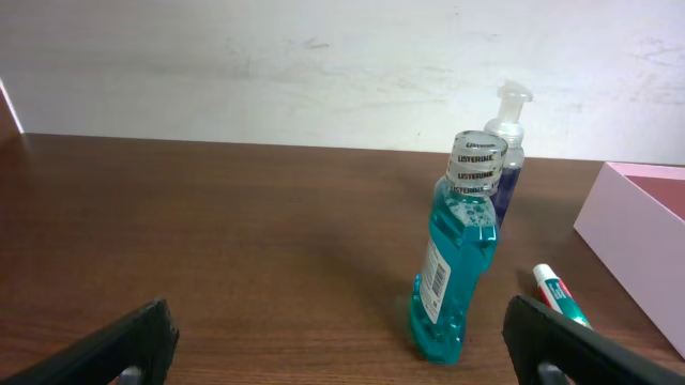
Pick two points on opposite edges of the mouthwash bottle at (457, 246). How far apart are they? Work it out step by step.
Physical span ≈ 4.0 cm
Edges: (430, 241), (493, 254)
Apparent span = √((493 - 430)² + (254 - 241)²) = 64 px
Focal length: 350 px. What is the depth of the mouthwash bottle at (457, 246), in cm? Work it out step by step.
Depth = focal length · physical span / apparent span = 350 · 4.0 / 64 = 21.9 cm
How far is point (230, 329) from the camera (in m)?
0.29
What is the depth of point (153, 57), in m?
0.56
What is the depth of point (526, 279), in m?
0.35
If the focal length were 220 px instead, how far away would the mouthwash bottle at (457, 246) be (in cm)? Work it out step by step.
Depth = focal length · physical span / apparent span = 220 · 4.0 / 64 = 13.8 cm
